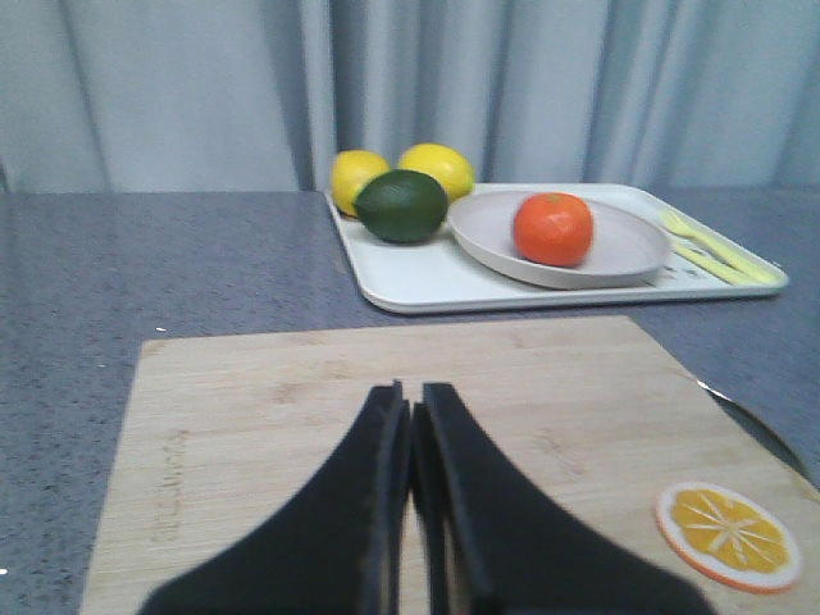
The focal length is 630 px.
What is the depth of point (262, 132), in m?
0.656
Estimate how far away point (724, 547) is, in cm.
26.9
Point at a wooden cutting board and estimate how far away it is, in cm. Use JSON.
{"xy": [235, 417], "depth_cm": 32.6}
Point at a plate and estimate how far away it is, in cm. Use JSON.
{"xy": [631, 249], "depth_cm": 60.6}
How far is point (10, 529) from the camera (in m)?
0.273
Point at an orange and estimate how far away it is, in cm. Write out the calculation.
Location: (554, 221)
Endpoints: (513, 229), (592, 229)
Size in the image = 592 - 513 = 79 px
Actual size ≈ 6.6 cm
Distance from the camera = focal length * actual size / size in the image = 630 * 6.6 / 79 = 52.6 cm
